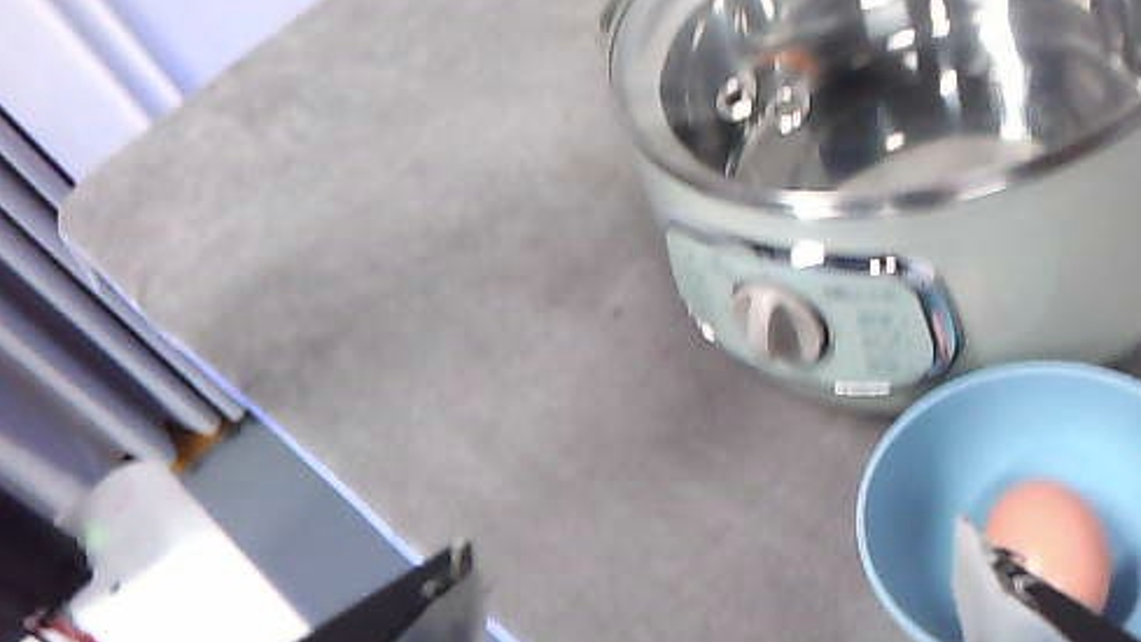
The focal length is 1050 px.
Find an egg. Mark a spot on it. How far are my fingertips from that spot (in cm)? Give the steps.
Where the fingertips would meet: pixel (725, 568), depth ≈ 13.4 cm
Egg: pixel (1048, 542), depth ≈ 35.4 cm
Forward = object depth − fingertip depth = 35.4 − 13.4 = 22.0 cm
Right of the fingertips ≈ 10.9 cm
Down from the fingertips ≈ 3.4 cm
Total distance = √(forward² + right² + down²) = √(22.0² + 10.9² + 3.4²) = 24.8 cm
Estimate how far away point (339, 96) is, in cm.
73.7
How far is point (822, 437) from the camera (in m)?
0.453
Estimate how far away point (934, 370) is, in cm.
38.2
